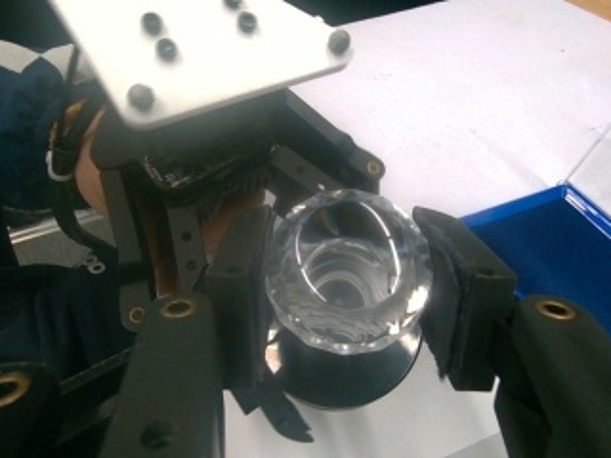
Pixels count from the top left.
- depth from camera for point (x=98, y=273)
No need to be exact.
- 0.30 m
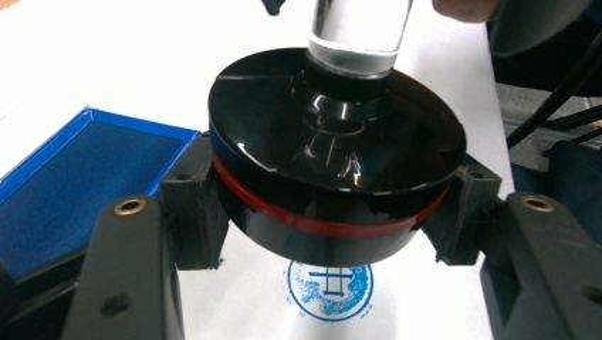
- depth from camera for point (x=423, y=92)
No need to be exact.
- 0.08 m
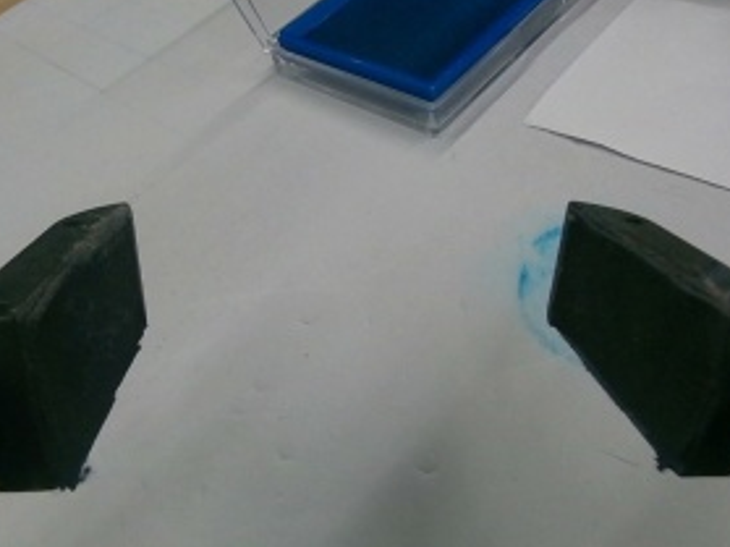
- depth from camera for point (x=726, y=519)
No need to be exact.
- 0.12 m
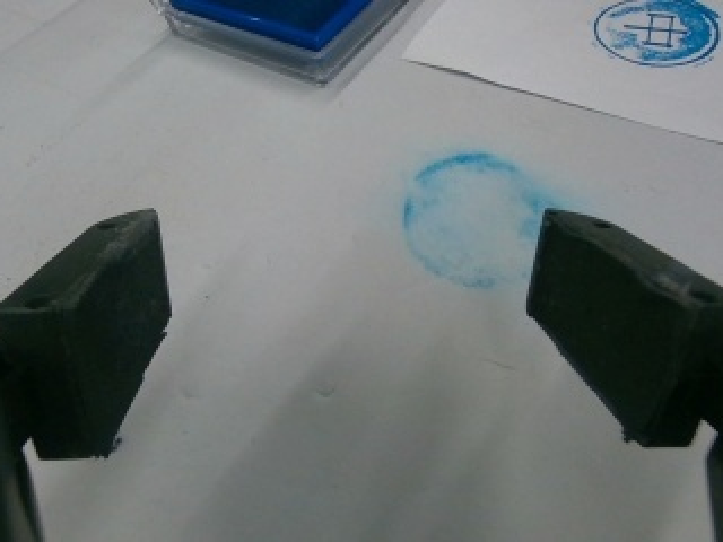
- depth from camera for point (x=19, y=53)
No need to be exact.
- 0.22 m
